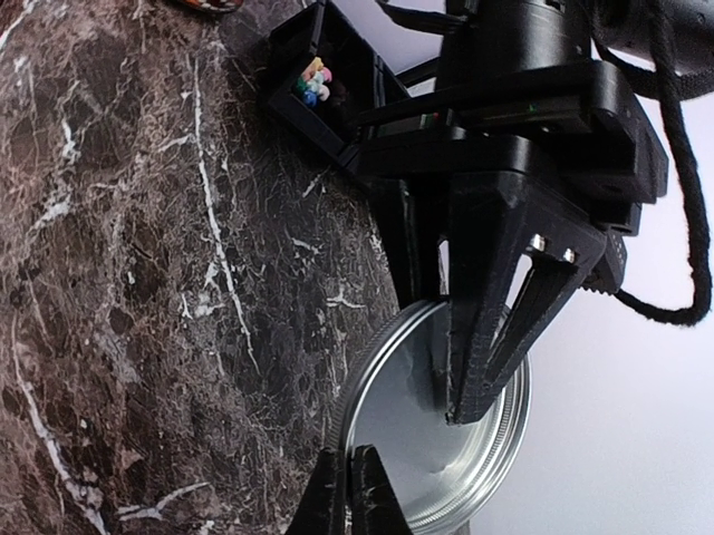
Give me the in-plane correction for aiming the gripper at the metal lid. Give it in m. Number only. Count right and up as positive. [0.036, -0.035]
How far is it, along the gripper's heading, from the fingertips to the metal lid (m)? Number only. 0.020
